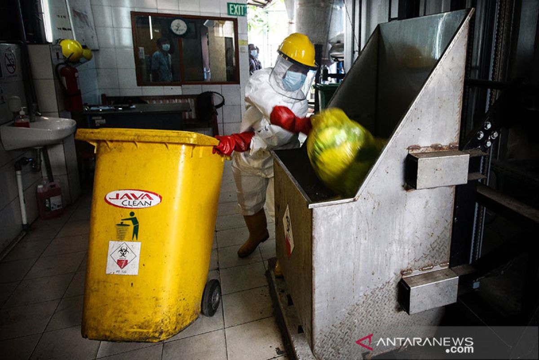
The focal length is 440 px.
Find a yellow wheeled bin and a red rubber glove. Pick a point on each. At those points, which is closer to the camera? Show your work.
Yellow wheeled bin: pixel (150, 233), depth ~ 218.4 cm
Red rubber glove: pixel (289, 120), depth ~ 269.0 cm
Compare the depths: 218.4 < 269.0
Closer to the camera: yellow wheeled bin
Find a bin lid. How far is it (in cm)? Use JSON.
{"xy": [145, 137], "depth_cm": 215.5}
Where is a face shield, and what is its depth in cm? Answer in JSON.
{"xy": [291, 78], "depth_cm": 274.4}
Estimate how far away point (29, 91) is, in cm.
408.7
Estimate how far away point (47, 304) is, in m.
2.83
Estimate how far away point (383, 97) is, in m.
2.57
